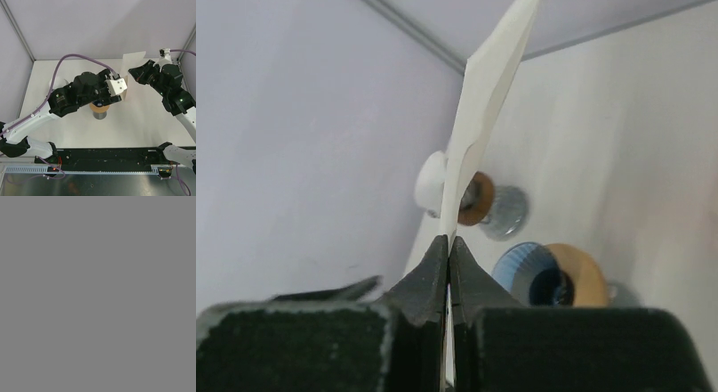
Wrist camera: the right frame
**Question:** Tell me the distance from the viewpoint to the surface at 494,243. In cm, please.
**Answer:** I'd estimate 68.0 centimeters.

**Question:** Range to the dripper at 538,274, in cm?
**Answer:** It's about 40.4 centimeters away.

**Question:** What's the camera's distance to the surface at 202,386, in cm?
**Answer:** Roughly 2.9 centimeters from the viewpoint.

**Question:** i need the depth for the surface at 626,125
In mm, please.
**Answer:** Around 552 millimeters.

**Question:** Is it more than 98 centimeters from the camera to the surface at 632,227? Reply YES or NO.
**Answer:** NO

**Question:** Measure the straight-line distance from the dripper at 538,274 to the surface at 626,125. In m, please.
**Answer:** Estimated: 0.305 meters.

